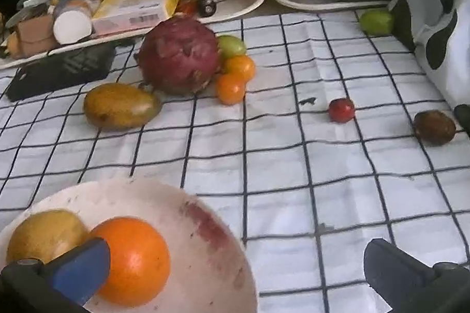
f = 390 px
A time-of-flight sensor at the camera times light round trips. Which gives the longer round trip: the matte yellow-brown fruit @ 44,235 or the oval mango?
the oval mango
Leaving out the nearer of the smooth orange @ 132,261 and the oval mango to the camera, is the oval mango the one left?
yes
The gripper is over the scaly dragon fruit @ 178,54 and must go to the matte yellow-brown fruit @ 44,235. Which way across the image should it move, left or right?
left
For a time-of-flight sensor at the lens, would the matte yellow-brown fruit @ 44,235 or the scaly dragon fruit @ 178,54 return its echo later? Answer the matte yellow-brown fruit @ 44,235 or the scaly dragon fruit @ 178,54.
the scaly dragon fruit
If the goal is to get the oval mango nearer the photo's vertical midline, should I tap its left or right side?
left
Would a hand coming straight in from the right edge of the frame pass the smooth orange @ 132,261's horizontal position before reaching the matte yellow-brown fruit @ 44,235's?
yes
